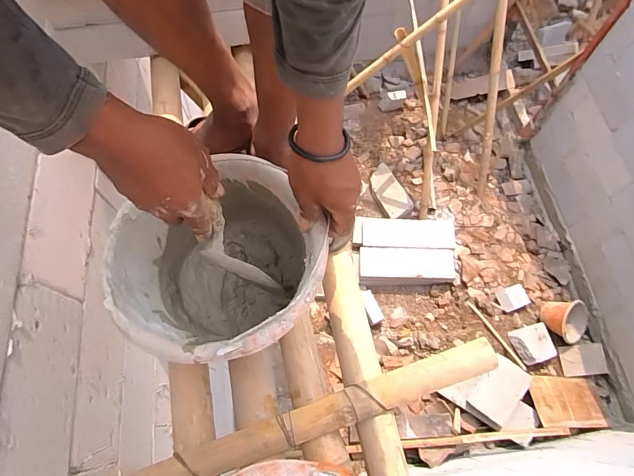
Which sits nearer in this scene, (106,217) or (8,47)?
(8,47)

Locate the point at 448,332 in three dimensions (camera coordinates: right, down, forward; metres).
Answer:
(0.871, 0.626, 2.643)

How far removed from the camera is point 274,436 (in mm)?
520

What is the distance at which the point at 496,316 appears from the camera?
2576 mm

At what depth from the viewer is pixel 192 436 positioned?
1.763ft

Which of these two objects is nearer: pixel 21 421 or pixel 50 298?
pixel 21 421

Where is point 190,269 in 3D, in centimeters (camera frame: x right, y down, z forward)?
(-18.5, 4.6, 57.9)

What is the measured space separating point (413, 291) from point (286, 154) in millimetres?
2452

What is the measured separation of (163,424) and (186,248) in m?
0.924

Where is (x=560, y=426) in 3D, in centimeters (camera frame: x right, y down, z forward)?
(141.0, 108.9, 229.8)

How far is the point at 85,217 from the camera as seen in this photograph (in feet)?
2.985

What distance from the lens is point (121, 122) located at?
276 mm

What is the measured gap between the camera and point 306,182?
0.375m

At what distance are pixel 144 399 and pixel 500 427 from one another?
2.054 m

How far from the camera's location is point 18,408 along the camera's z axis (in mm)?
623

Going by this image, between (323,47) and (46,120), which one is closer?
(46,120)

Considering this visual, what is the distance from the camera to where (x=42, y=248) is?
733mm

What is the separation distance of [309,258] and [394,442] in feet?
0.943

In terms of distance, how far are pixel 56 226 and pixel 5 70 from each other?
2.155ft

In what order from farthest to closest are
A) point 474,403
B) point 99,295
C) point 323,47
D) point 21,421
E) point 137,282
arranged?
point 474,403, point 99,295, point 21,421, point 137,282, point 323,47

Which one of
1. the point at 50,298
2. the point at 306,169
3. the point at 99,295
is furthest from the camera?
the point at 99,295

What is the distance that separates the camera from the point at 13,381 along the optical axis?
2.023ft

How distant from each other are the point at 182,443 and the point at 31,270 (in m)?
0.418
